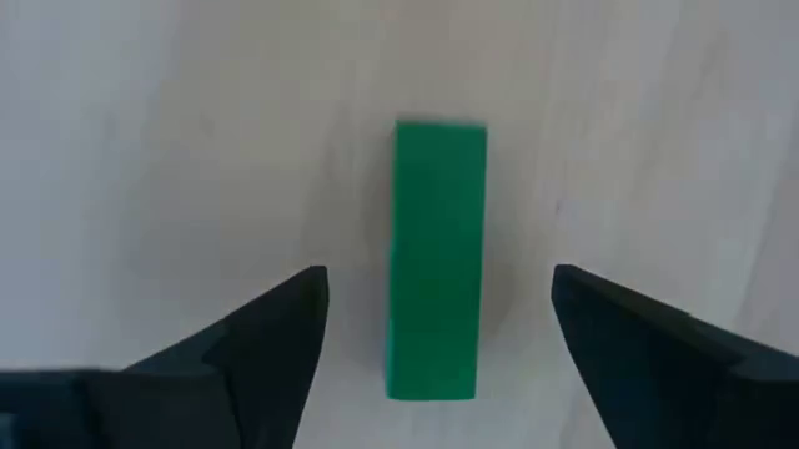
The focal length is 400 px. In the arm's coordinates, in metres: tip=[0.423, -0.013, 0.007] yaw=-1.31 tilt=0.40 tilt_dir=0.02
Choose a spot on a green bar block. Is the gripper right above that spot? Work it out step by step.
Green bar block: pixel (436, 261)
Going straight down, the gripper lands at: (433, 288)
Gap right in the image ≈ 0.001 m
Gap up in the image ≈ 0.008 m
Image right, in the arm's axes = (cos(yaw), sin(yaw)) = (cos(-1.31), sin(-1.31)) = (0.258, -0.966)
Image up, in the arm's axes = (-sin(yaw), cos(yaw)) = (0.966, 0.258)
Move = gap right · image right + gap up · image up = 0.001 · (0.258, -0.966) + 0.008 · (0.966, 0.258) = (0.008, 0.001) m
New position = tip + move = (0.423, -0.013) + (0.008, 0.001) = (0.431, -0.012) m
Length of the move = √(0.008² + 0.001²) = 0.008 m
Lined up (within 0.02 m)? 0.008 < 0.02, so yes
